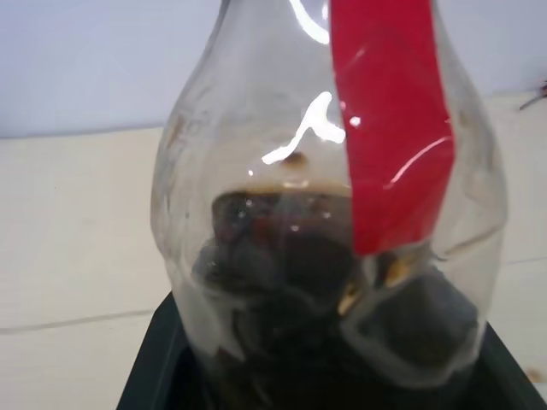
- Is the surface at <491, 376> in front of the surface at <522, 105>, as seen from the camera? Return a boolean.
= True
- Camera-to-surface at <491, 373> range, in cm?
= 6.3
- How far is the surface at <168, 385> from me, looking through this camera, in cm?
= 5.6
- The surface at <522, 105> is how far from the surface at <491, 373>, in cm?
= 57.5
